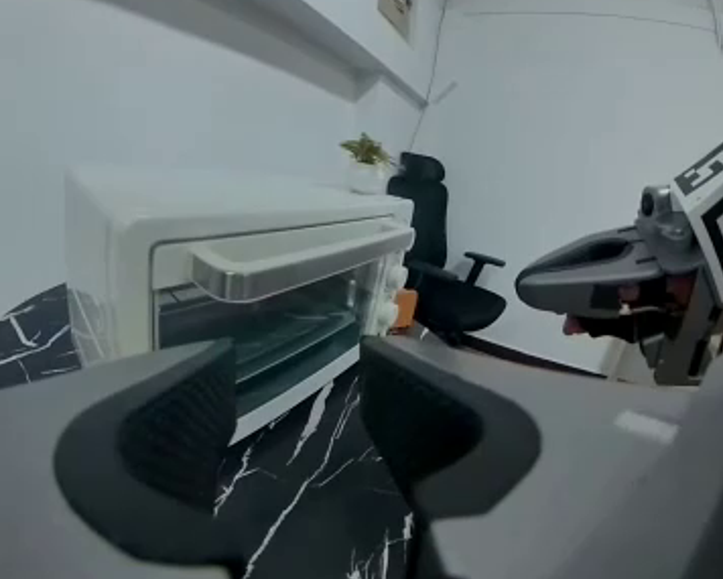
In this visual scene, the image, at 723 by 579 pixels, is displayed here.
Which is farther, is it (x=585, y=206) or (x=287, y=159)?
(x=585, y=206)

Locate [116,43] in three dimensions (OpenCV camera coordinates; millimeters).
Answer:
(-494, -473, 356)

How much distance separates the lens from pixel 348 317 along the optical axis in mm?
469

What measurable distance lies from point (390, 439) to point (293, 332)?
0.33 metres

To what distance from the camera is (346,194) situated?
1.304ft

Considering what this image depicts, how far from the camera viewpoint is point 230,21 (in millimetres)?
549

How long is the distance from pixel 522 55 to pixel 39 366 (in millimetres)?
2296

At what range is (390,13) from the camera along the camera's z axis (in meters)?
1.00

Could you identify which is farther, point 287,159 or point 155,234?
point 287,159

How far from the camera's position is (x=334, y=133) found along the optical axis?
1.14m

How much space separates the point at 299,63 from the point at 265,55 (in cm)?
17.0

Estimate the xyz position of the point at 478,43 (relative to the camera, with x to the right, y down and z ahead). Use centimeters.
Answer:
(80.1, -142.2, 146.1)

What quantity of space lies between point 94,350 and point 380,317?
14.98 inches

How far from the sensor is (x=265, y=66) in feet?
2.34

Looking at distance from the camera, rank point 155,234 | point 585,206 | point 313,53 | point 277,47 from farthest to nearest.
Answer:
point 585,206 → point 313,53 → point 277,47 → point 155,234

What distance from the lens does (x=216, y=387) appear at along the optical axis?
0.09 metres

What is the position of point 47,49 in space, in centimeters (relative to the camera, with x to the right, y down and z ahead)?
(-56.4, -39.2, 25.2)

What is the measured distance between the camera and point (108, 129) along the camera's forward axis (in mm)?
434

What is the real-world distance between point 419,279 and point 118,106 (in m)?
1.35

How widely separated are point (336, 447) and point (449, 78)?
2012 millimetres

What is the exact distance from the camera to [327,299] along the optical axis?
494 millimetres

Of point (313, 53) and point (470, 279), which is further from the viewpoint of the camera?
point (470, 279)

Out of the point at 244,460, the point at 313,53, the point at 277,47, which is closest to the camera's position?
the point at 244,460
